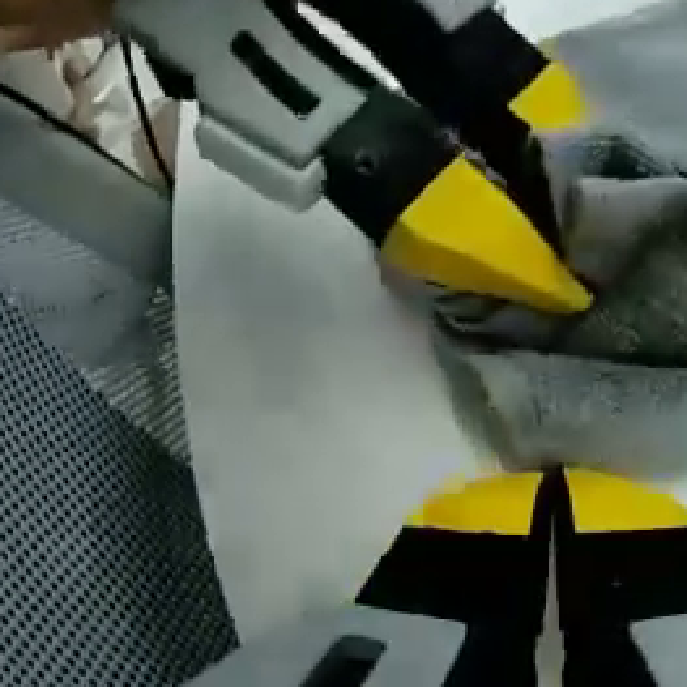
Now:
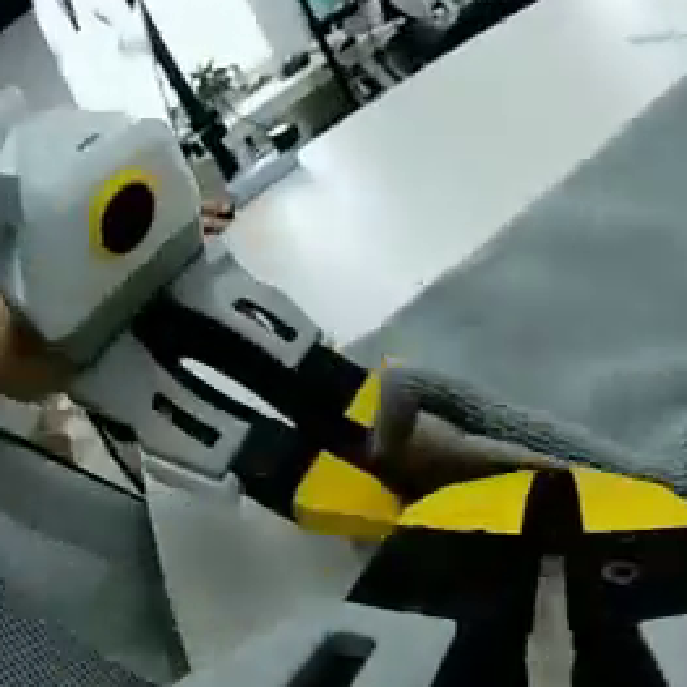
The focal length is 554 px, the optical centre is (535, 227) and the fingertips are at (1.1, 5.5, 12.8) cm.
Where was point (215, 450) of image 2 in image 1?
[306, 123]
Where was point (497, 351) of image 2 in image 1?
[668, 112]
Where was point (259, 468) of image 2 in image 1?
[363, 159]
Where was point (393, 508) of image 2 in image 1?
[535, 263]
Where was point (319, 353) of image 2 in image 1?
[491, 21]
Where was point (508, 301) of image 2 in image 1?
[676, 74]
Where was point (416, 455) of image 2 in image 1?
[579, 213]
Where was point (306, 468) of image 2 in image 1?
[427, 179]
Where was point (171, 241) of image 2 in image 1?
out of view
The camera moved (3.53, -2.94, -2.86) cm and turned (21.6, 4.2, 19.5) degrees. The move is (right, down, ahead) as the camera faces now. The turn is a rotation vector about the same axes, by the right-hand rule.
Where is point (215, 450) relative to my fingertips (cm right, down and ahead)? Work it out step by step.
In image 1: (306, 123)
Lens distortion: too large to triangulate
Estimated depth: about 13.8 cm
Right of the camera: about -9.8 cm
Down from the camera: about 6.8 cm
From the fingertips = (right, down, depth) - fingertips = (-9.8, 6.8, 13.8) - (1.1, 5.5, 12.8) = (-10.9, 1.3, 1.0) cm
Between the fingers? no
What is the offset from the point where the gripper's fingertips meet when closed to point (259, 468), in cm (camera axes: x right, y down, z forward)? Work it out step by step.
In image 1: (363, 159)
Lens distortion: too large to triangulate
Estimated depth: about 14.0 cm
Right of the camera: about -8.3 cm
Down from the camera: about 7.3 cm
From the fingertips = (right, down, depth) - fingertips = (-8.3, 7.3, 14.0) - (1.1, 5.5, 12.8) = (-9.4, 1.8, 1.2) cm
Between the fingers? no
